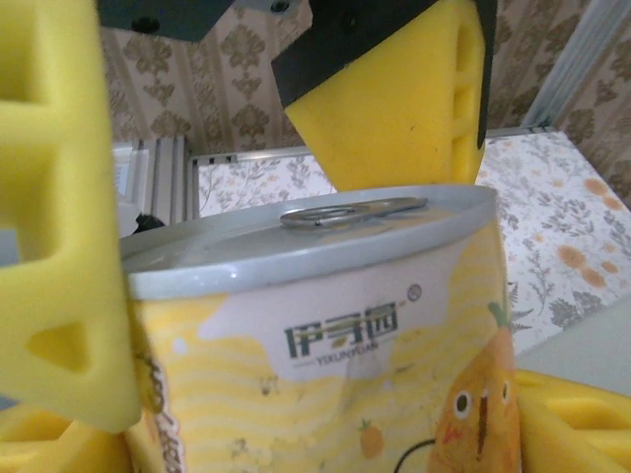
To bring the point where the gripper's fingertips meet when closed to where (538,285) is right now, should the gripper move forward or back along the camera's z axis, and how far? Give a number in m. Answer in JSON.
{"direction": "forward", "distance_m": 0.453}

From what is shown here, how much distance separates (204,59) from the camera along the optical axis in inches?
23.32

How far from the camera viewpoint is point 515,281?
21.60 inches

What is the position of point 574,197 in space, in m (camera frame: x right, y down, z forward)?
(0.437, -0.066, 0.651)

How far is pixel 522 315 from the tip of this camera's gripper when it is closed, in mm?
510

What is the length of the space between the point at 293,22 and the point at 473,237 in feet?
1.996

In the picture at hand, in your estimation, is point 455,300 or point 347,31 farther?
point 347,31

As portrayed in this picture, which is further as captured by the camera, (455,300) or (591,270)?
(591,270)

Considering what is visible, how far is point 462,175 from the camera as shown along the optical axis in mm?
102

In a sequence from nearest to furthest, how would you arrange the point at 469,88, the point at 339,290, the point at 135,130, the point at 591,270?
1. the point at 339,290
2. the point at 469,88
3. the point at 591,270
4. the point at 135,130

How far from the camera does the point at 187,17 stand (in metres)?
0.098

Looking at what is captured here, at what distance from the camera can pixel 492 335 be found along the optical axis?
61 mm

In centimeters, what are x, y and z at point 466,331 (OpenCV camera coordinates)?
(2.2, 1.4, 5.7)

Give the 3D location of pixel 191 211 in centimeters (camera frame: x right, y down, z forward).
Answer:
(-19.7, -3.9, 59.9)

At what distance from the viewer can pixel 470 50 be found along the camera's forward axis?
94 millimetres

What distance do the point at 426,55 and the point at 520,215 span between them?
615 millimetres

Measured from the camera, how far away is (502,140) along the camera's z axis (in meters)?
0.732

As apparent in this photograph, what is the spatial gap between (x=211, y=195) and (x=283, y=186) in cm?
11.7

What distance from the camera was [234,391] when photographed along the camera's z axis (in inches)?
1.91

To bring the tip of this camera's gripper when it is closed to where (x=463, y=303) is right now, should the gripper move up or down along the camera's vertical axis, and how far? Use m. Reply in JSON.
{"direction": "up", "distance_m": 0.026}

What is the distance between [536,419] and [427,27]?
82 mm

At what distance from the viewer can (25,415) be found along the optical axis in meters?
0.066

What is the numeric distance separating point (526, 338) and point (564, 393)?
494 mm

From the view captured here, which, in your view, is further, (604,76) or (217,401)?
(604,76)

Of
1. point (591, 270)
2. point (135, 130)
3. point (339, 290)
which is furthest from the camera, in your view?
point (135, 130)

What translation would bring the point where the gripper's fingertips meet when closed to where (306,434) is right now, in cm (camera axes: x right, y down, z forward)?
(-0.3, -1.0, -4.5)

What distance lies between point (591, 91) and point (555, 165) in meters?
0.155
